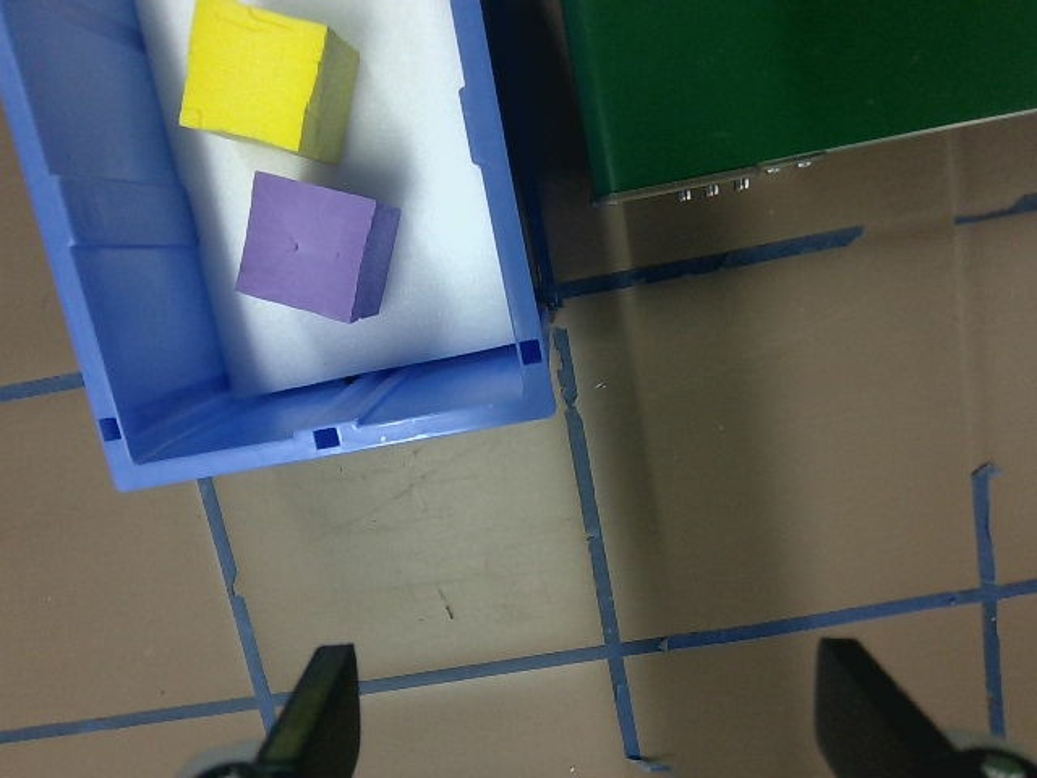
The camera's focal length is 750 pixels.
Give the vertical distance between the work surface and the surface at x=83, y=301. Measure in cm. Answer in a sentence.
The surface at x=83, y=301 is 13.9 centimeters above the work surface.
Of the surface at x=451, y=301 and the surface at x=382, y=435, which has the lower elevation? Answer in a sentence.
Of the surface at x=451, y=301 and the surface at x=382, y=435, the surface at x=451, y=301 is lower.
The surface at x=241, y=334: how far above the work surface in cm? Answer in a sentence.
The surface at x=241, y=334 is 3.7 centimeters above the work surface.
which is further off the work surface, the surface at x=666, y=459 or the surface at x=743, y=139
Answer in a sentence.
Of the surface at x=666, y=459 and the surface at x=743, y=139, the surface at x=743, y=139 is higher.
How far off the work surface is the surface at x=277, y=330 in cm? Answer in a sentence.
Measured up from the work surface, the surface at x=277, y=330 is at 3.7 centimeters.
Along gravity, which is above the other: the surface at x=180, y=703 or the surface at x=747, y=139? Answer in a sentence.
Of the surface at x=180, y=703 and the surface at x=747, y=139, the surface at x=747, y=139 is higher.
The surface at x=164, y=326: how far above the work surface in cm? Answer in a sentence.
The surface at x=164, y=326 is 8.7 centimeters above the work surface.
